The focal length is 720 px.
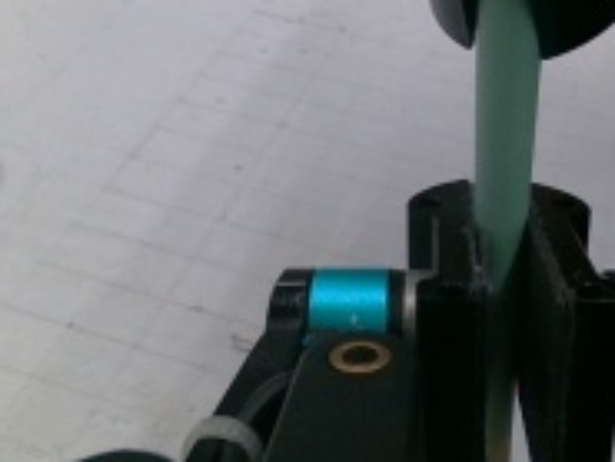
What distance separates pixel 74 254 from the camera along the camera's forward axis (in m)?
0.267

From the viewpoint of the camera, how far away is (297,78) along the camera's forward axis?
0.335 meters

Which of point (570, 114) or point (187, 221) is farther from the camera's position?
point (570, 114)

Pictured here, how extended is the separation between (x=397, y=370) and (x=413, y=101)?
0.883 feet

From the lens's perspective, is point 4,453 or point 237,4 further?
point 237,4

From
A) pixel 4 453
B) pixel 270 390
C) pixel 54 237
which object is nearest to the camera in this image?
pixel 270 390

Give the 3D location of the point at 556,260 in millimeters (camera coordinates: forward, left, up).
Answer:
(79, -28, -3)

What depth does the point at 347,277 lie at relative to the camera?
0.084m

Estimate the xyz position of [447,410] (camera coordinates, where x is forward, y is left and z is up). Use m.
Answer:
(0.078, -0.016, -0.020)

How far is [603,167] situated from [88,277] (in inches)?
8.14

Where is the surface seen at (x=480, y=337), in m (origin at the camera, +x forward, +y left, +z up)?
(0.077, -0.019, -0.012)

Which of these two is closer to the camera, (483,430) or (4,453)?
(483,430)

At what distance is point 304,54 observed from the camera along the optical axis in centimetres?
34.7

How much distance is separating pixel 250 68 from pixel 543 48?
0.271m

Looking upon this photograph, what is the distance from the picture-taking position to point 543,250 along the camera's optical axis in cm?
8.2

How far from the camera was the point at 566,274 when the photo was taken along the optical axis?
0.250 feet

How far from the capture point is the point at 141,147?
304mm

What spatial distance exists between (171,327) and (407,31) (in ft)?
0.655

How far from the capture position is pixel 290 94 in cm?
32.6

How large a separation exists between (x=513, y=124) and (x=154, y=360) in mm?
179

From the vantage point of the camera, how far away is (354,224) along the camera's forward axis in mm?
273

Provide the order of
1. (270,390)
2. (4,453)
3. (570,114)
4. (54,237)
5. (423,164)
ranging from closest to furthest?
(270,390)
(4,453)
(54,237)
(423,164)
(570,114)

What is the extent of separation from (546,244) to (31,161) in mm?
257
